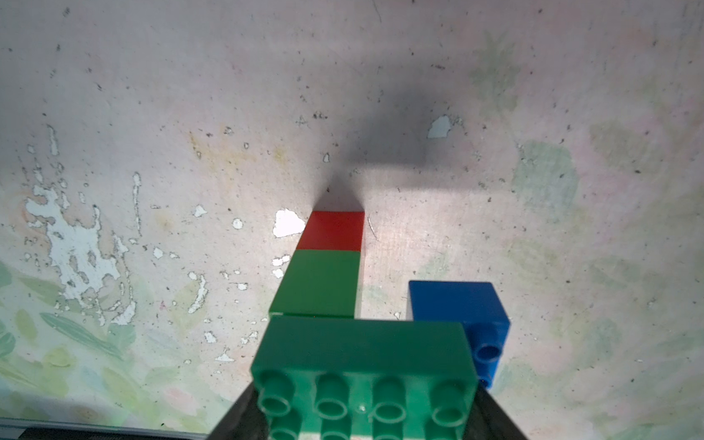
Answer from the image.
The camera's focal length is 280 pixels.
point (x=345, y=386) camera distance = 7 centimeters.
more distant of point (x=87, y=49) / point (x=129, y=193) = Point (x=129, y=193).
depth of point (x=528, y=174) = 15 centimeters.
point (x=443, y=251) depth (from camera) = 18 centimeters.
